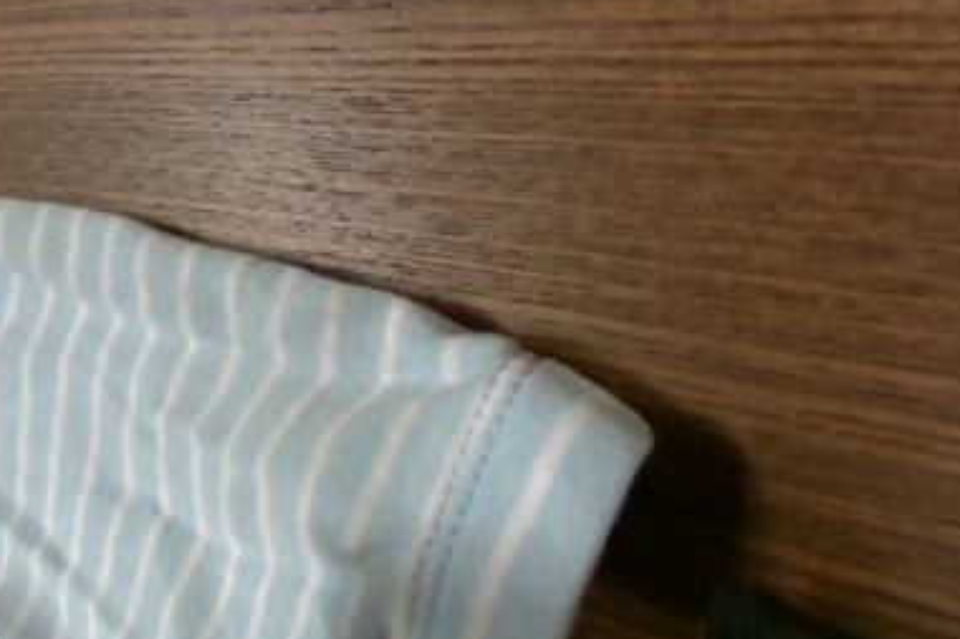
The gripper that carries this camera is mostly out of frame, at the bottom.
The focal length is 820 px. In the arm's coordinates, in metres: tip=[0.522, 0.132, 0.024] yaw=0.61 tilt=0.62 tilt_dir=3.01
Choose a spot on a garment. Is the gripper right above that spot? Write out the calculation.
Garment: at (261, 486)
Going straight down, the gripper lands at: (444, 562)
Error right in the picture ≈ -0.035 m
Error up in the picture ≈ 0.006 m
Picture right, in the arm's axes = (cos(yaw), sin(yaw)) = (cos(0.61), sin(0.61)) = (0.820, 0.573)
Picture up, in the arm's axes = (-sin(yaw), cos(yaw)) = (-0.573, 0.820)
Move = error right · picture right + error up · picture up = -0.035 · (0.820, 0.573) + 0.006 · (-0.573, 0.820) = (-0.032, -0.015) m
Target = tip + move = (0.522, 0.132) + (-0.032, -0.015) = (0.490, 0.117) m
Length of the move = √((-0.032)² + (-0.015)²) = 0.035 m
Lined up (within 0.02 m)? 0.035 ≥ 0.02, so no
